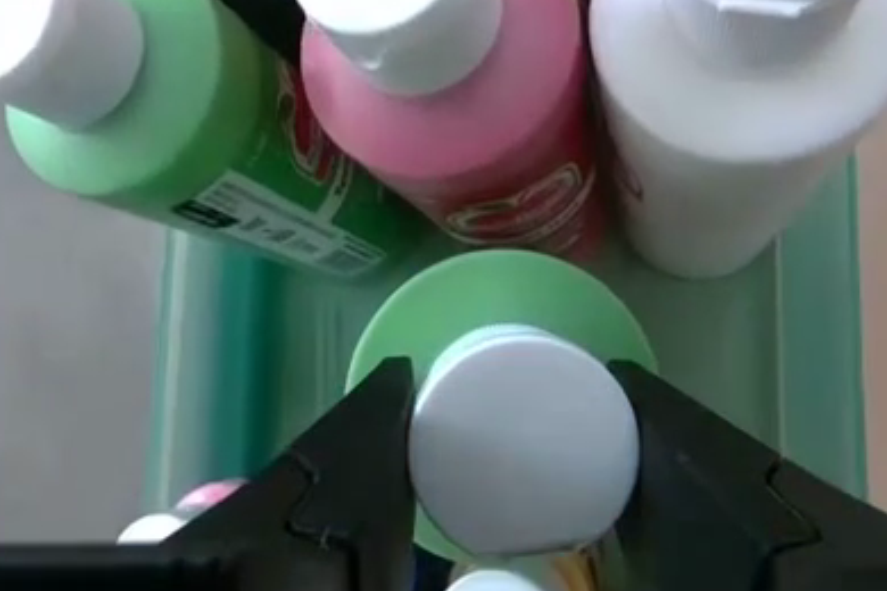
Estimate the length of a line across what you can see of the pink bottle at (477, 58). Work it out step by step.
Physical span ≈ 4.6 cm
Endpoints: (305, 82), (580, 45)
Span in pixels = √((580 − 305)² + (82 − 45)²) = 277 px
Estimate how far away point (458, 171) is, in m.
0.121
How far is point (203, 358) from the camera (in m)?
0.234
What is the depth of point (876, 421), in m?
0.218
